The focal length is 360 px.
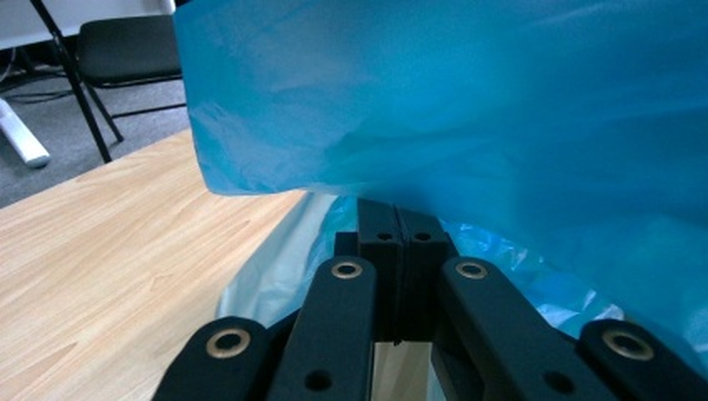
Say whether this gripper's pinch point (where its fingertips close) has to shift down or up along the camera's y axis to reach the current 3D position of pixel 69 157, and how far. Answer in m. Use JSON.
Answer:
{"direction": "up", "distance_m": 0.161}

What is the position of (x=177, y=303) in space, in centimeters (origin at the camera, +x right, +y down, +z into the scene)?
(-15.3, 9.0, 31.5)

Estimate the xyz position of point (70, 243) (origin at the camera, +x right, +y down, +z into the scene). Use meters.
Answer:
(-0.273, 0.042, 0.348)

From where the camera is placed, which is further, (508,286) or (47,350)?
(47,350)

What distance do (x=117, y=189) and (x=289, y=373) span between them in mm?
437

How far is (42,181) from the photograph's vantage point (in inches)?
47.79

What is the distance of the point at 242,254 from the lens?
1.173 feet

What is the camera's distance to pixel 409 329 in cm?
8.6

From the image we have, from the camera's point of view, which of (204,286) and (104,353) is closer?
(104,353)

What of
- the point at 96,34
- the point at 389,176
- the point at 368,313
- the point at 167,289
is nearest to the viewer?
the point at 368,313

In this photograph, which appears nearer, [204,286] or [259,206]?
[204,286]

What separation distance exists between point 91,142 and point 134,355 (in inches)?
55.97

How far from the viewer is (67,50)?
0.91 m

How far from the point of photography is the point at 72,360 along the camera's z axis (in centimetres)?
27.5

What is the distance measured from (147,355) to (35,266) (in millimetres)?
148

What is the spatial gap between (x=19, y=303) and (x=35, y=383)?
0.259 ft

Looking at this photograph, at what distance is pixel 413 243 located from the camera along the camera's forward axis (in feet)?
0.27

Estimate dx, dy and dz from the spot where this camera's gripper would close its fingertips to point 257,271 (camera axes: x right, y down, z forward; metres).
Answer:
(-0.100, 0.060, 0.227)

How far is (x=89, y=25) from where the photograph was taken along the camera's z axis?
107.4 centimetres

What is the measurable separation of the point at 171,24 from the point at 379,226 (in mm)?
1327

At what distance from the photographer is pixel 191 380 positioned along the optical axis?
49mm

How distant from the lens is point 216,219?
0.39 m

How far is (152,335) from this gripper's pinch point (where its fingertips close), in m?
0.27

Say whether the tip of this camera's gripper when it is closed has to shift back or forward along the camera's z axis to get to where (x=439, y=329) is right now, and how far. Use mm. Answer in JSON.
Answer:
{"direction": "back", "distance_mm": 32}

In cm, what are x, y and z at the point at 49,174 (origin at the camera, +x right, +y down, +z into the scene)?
(-105.1, -8.9, 124.2)

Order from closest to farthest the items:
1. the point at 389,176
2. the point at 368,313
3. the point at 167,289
the point at 368,313
the point at 389,176
the point at 167,289
